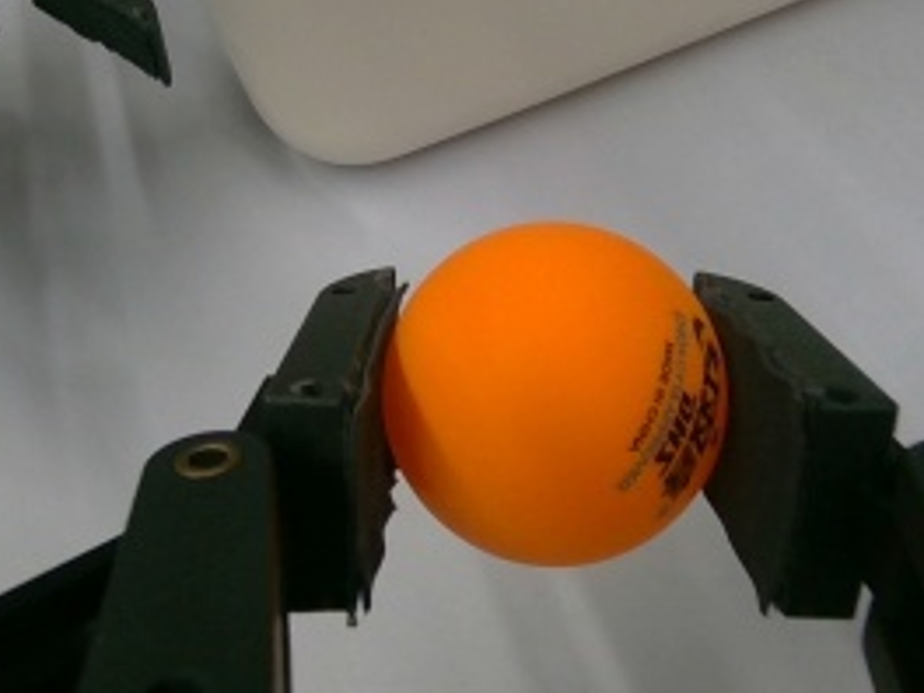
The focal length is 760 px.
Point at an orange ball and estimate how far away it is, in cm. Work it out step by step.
Position in the image: (554, 386)
Opposite edges: (554, 225), (554, 561)
Size in pixels = 561 − 225 = 336 px
True size ≈ 3.1 cm
Depth = focal length × true size / size in pixels = 760 × 3.1 / 336 = 7.0 cm
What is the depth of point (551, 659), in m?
0.153
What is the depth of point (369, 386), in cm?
6.9
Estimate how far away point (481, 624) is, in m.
0.159
